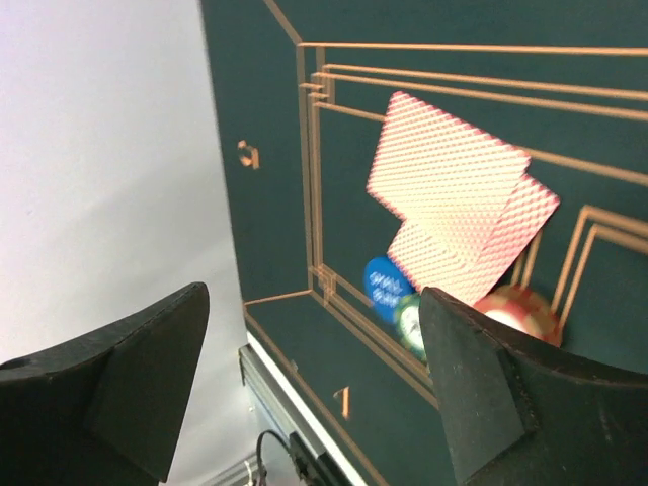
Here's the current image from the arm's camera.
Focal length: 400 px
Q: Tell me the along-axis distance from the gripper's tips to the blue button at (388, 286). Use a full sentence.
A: To be level with the blue button at (388, 286), the gripper must still advance 7.1 centimetres.
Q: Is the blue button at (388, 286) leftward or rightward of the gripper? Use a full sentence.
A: To line up with the blue button at (388, 286), the gripper must shift right.
